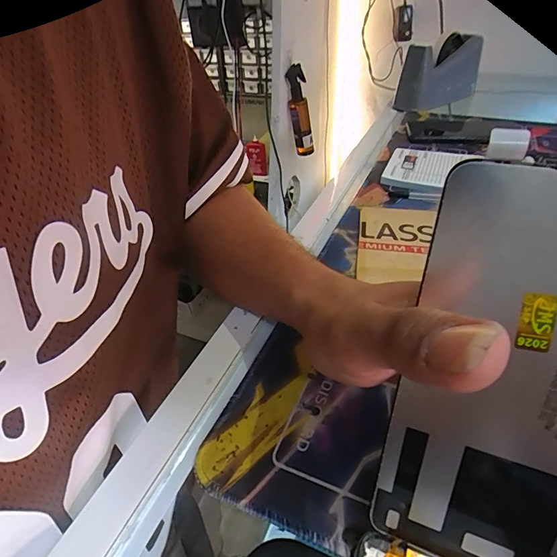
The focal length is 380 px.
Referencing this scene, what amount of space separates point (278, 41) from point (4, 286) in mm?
624

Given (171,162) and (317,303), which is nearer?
(317,303)

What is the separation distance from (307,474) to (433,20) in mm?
808

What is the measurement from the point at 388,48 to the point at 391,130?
357mm

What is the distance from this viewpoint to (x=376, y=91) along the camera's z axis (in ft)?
2.956

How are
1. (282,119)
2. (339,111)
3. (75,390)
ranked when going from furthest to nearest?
(339,111) → (282,119) → (75,390)

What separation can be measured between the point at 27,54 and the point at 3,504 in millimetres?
195

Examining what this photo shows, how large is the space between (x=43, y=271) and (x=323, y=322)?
0.389 feet

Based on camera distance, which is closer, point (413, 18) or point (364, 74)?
point (413, 18)

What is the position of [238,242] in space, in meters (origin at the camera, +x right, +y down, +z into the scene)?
(-0.030, -0.027, 0.285)

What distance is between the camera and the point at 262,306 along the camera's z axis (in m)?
0.264

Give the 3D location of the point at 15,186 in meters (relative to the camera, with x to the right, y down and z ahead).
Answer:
(-0.097, -0.034, 0.140)

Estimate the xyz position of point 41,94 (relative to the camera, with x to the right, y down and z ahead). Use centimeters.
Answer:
(-9.4, -7.3, 15.2)

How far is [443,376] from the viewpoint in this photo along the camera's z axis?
0.095m

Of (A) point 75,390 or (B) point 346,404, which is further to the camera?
(B) point 346,404

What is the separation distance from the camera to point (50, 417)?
18.3 centimetres

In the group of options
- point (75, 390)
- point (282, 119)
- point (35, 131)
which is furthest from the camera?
point (282, 119)

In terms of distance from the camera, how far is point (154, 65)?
22.2 cm

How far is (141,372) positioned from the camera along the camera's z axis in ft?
0.837

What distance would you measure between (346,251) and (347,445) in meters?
0.185

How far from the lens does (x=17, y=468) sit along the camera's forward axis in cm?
17.7

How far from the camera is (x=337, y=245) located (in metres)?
0.362

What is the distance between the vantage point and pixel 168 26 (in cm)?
21.1
